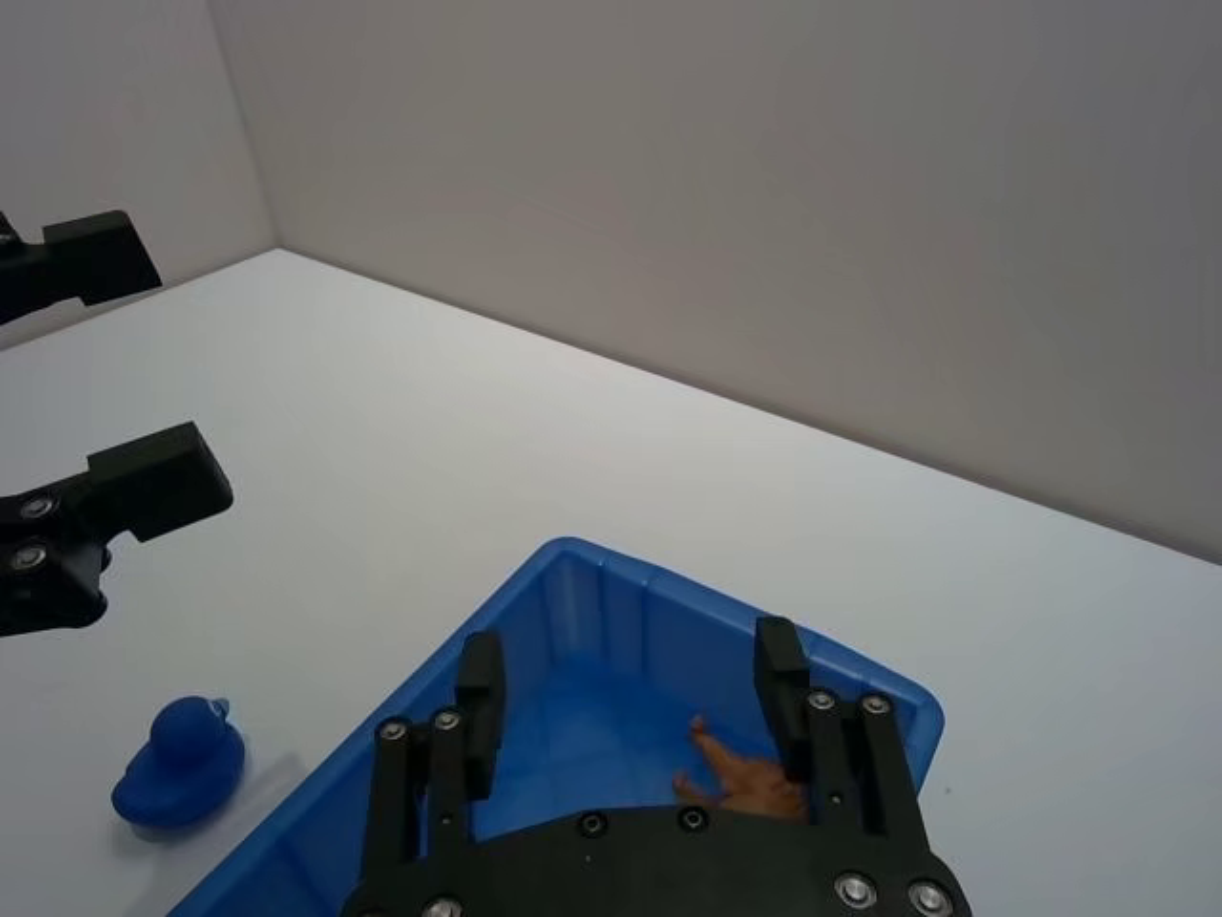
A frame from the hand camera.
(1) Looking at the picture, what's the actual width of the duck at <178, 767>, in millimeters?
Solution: 43 mm
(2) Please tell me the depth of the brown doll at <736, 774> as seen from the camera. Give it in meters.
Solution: 0.293 m
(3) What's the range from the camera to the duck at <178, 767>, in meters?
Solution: 0.313 m
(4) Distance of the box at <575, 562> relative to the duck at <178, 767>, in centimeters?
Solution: 18.8 cm
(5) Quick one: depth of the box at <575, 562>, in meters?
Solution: 0.341 m
